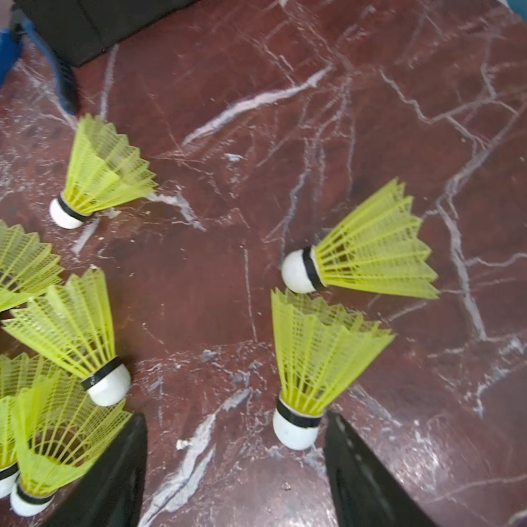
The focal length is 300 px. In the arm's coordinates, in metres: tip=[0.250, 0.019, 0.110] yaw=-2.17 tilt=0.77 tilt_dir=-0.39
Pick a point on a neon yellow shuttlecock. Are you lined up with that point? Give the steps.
Neon yellow shuttlecock: at (327, 343)
Going straight down, the gripper lands at: (267, 391)
Error right in the picture ≈ 0.035 m
Error up in the picture ≈ 0.026 m
Picture right, in the arm's axes = (cos(yaw), sin(yaw)) = (cos(-2.17), sin(-2.17)) = (-0.564, -0.826)
Picture up, in the arm's axes = (-sin(yaw), cos(yaw)) = (0.826, -0.564)
Move = error right * picture right + error up * picture up = 0.035 * (-0.564, -0.826) + 0.026 * (0.826, -0.564) = (0.002, -0.044) m
New position = tip + move = (0.250, 0.019) + (0.002, -0.044) = (0.252, -0.025) m
Length of the move = sqrt(0.002^2 + (-0.044)^2) = 0.044 m
Lined up (within 0.02 m)? 0.044 >= 0.02, so no
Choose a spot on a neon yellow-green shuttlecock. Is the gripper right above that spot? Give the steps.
Neon yellow-green shuttlecock: at (9, 264)
Going straight down, the gripper lands at: (267, 391)
Error right in the picture ≈ -0.182 m
Error up in the picture ≈ 0.078 m
Picture right, in the arm's axes = (cos(yaw), sin(yaw)) = (cos(-2.17), sin(-2.17)) = (-0.564, -0.826)
Picture up, in the arm's axes = (-sin(yaw), cos(yaw)) = (0.826, -0.564)
Move = error right * picture right + error up * picture up = -0.182 * (-0.564, -0.826) + 0.078 * (0.826, -0.564) = (0.167, 0.106) m
New position = tip + move = (0.250, 0.019) + (0.167, 0.106) = (0.417, 0.125) m
Length of the move = sqrt(0.167^2 + 0.106^2) = 0.198 m
Lined up (within 0.02 m)? 0.198 >= 0.02, so no
